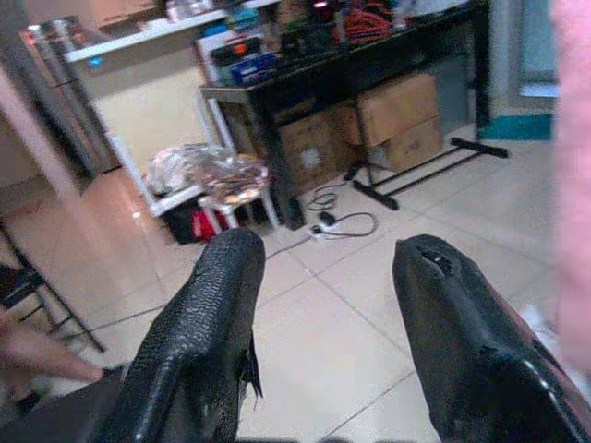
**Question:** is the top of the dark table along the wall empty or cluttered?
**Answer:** cluttered with stuff

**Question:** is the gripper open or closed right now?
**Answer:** it's open

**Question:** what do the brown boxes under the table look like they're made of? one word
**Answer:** cardboard

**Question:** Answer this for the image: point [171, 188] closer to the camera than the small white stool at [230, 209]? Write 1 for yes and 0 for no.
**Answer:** 0

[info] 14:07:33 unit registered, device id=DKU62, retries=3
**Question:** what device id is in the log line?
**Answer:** the device id is DKU62.

